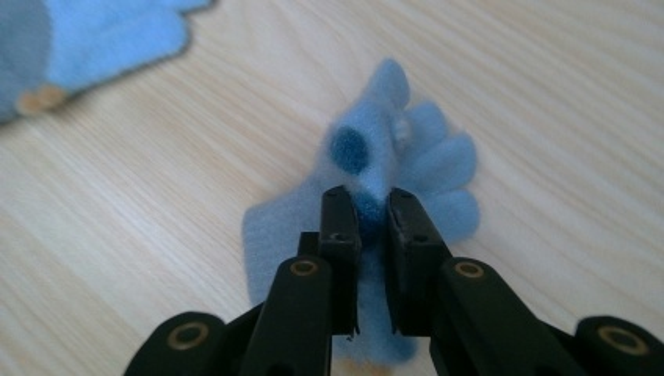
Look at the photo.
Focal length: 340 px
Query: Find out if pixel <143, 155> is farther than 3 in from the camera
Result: yes
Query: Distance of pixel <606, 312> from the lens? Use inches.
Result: approx. 5.4 in
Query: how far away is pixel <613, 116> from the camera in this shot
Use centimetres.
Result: approx. 14.8 cm
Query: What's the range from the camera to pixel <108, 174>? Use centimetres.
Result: approx. 15.2 cm
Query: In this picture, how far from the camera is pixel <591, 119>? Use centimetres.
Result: approx. 14.8 cm
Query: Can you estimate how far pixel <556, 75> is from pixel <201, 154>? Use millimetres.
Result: approx. 163 mm
